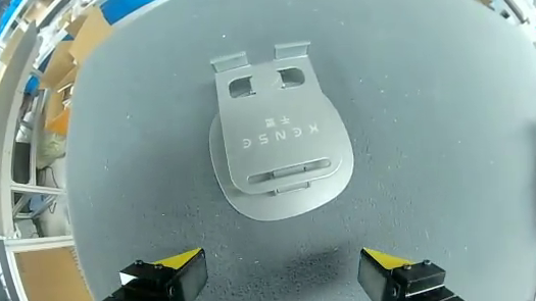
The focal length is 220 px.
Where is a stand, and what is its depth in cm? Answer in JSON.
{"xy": [278, 145], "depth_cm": 11.0}
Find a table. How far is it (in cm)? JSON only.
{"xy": [436, 110], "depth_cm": 13.8}
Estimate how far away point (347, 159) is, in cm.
12.9
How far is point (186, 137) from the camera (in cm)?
13.2
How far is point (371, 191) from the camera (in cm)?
12.9
